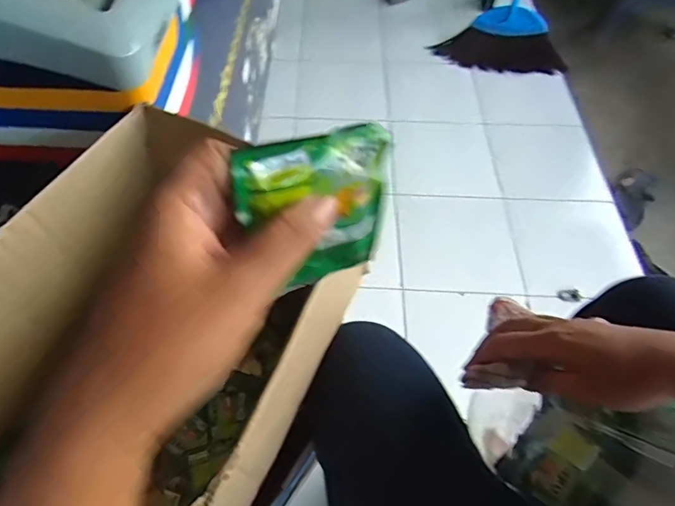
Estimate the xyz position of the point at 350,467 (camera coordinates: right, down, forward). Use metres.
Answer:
(0.010, 0.198, 0.421)

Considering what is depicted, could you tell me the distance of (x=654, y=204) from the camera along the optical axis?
1415 mm

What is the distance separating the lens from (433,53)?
153.4cm

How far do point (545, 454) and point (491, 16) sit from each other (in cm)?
143.7

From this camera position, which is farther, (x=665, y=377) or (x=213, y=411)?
(x=213, y=411)

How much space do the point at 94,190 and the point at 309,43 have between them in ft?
4.581

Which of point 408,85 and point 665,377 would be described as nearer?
point 665,377

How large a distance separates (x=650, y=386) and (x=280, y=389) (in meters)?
0.268

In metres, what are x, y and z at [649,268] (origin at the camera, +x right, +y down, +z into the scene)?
(0.797, 0.039, 1.233)

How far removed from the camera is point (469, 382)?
401 millimetres

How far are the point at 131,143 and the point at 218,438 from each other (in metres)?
0.379

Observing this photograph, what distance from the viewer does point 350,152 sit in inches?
7.57

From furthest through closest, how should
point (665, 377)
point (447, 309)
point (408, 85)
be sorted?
point (408, 85) > point (447, 309) > point (665, 377)

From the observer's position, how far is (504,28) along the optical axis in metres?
1.501

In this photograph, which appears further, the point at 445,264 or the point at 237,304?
the point at 445,264

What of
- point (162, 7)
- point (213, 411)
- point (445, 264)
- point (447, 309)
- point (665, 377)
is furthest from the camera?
point (445, 264)

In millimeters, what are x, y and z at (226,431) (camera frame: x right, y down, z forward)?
(-145, 231, 571)

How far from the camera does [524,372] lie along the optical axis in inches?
15.36

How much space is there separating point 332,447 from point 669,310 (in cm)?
39.6

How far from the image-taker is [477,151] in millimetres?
1338

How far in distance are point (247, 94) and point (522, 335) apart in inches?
34.35

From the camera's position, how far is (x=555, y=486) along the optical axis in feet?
1.329

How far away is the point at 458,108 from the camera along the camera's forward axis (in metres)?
1.605
